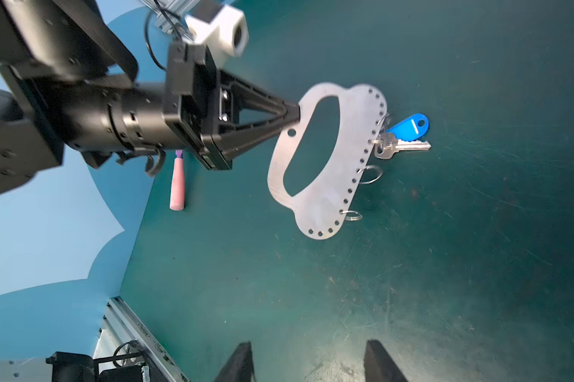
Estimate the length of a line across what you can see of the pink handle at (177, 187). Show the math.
Real span ≈ 10.6 cm
Opposite edges: (176, 210), (180, 157)
Span in the image = √((180 - 176)² + (210 - 157)²) = 53 px
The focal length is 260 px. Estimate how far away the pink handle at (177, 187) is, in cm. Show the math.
Distance = focal length · real span / span in the image = 260 · 10.6 / 53 = 52.0 cm
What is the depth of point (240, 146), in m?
0.227
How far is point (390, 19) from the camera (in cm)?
29.9
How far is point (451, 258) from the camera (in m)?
0.202
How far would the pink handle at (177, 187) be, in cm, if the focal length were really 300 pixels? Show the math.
Distance = focal length · real span / span in the image = 300 · 10.6 / 53 = 60.0 cm
